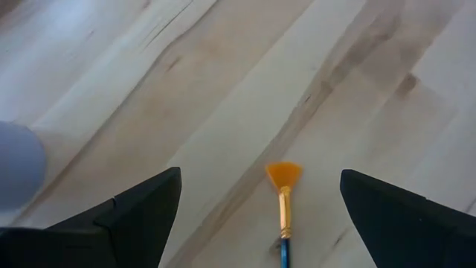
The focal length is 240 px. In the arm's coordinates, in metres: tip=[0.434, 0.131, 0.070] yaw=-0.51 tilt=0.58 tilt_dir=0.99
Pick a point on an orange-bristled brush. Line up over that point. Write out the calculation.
Orange-bristled brush: pixel (283, 195)
Where the gripper would land: (251, 183)
Gap right in the picture ≈ 0.021 m
Gap up in the picture ≈ -0.008 m
Picture right, in the arm's axes = (cos(yaw), sin(yaw)) = (cos(-0.51), sin(-0.51)) = (0.873, -0.488)
Picture up, in the arm's axes = (-sin(yaw), cos(yaw)) = (0.488, 0.873)
Move = gap right × picture right + gap up × picture up = 0.021 × (0.873, -0.488) + (-0.008) × (0.488, 0.873) = (0.014, -0.017) m
Target = tip + move = (0.434, 0.131) + (0.014, -0.017) = (0.448, 0.114) m
Length of the move = √(0.014² + (-0.017)²) = 0.022 m
Lined up before the move (within 0.02 m)? 0.022 ≥ 0.02, so no
